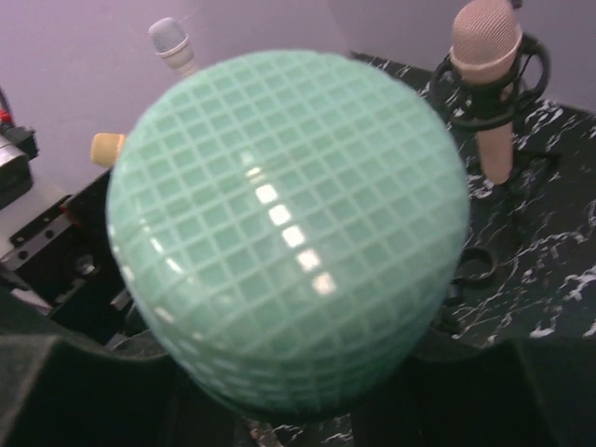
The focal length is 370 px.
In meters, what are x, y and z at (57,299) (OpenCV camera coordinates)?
(-0.167, 0.050, 0.250)

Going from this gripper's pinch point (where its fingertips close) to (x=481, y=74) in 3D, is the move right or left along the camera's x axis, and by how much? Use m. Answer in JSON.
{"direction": "right", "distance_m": 0.148}

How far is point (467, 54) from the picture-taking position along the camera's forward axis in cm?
28.2

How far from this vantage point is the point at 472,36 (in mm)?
271

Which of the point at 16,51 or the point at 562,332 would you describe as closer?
the point at 562,332

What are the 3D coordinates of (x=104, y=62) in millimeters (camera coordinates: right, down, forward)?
(-383, -325, 715)

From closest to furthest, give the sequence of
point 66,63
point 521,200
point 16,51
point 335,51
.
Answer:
point 521,200
point 16,51
point 66,63
point 335,51

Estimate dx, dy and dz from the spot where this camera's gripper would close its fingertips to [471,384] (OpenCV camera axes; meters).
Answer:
(0.017, -0.006, -0.117)

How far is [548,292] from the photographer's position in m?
0.47

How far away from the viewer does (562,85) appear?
0.58 metres

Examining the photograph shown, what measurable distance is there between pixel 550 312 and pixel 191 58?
582 millimetres

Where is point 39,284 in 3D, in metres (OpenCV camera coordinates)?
(-0.174, 0.038, 0.242)

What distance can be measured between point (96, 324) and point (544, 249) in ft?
1.78

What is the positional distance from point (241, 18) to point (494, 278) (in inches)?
28.99

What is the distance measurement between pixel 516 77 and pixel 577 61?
359mm

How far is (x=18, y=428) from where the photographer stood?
0.03 metres

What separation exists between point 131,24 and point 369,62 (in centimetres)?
55.1

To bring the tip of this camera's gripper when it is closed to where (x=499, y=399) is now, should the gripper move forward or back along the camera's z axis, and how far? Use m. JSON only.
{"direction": "back", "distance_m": 0.118}

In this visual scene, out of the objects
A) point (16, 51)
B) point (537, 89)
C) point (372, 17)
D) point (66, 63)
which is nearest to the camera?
point (537, 89)

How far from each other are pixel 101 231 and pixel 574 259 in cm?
55.0

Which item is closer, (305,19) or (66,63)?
(66,63)

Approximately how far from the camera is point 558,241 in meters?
0.49

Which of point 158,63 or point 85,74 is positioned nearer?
point 85,74

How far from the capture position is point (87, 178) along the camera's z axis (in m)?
0.80

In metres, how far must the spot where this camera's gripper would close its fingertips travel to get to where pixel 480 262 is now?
0.47

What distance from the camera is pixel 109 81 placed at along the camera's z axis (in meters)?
0.73

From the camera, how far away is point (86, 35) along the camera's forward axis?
68.0 centimetres
